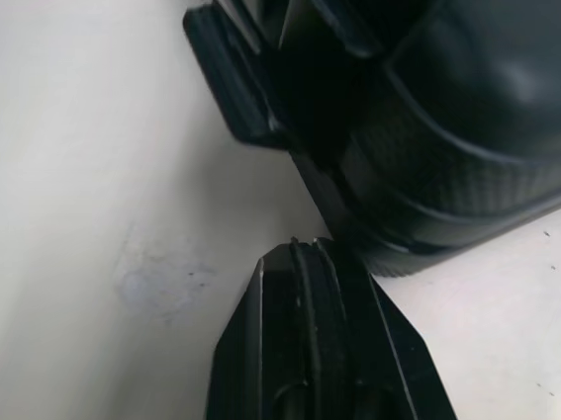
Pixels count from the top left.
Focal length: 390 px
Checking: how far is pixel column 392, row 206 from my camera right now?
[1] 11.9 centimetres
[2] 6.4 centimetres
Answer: 2
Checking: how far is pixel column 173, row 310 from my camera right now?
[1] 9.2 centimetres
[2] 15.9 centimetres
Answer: 1
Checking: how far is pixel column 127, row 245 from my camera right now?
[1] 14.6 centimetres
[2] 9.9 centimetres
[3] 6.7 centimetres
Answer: 2
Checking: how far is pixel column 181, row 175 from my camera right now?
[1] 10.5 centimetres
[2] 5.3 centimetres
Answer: 1
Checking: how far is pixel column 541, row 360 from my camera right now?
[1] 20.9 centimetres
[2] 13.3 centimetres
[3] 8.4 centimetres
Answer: 3
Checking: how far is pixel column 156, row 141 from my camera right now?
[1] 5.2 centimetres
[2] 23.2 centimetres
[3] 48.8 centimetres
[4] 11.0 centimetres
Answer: 4
